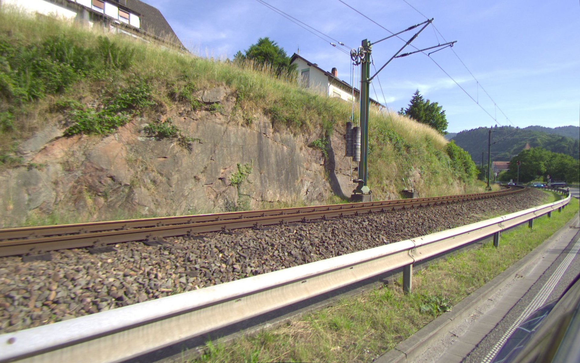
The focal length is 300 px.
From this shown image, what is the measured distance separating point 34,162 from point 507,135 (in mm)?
47192

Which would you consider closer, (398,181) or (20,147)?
(20,147)

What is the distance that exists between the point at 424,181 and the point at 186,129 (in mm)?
16702

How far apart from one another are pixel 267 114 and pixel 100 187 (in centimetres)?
651

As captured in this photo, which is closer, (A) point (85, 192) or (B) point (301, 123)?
(A) point (85, 192)

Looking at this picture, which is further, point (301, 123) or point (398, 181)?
point (398, 181)

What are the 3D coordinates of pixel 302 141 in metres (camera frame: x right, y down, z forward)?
(0.74, -1.56, 13.36)

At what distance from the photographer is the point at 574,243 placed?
7268 millimetres

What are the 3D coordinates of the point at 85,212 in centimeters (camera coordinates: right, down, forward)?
(-492, 81, 734)

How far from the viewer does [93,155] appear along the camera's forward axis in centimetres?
745

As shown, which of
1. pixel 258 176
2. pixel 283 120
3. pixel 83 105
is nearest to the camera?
pixel 83 105

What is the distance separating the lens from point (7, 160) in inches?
254

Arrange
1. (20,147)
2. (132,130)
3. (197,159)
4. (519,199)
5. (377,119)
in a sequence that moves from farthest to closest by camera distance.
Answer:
(377,119) → (519,199) → (197,159) → (132,130) → (20,147)

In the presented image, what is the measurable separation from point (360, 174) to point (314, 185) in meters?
2.70

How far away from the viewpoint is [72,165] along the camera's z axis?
717cm

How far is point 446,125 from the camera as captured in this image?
50.5 metres

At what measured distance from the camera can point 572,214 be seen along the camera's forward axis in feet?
42.6

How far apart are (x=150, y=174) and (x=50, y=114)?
102 inches

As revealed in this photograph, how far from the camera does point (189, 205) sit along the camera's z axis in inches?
351

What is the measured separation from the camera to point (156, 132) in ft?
28.8

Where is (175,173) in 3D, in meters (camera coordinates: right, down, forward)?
(-3.22, -0.12, 8.77)

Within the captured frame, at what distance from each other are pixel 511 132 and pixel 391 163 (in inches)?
1221

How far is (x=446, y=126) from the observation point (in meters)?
50.4
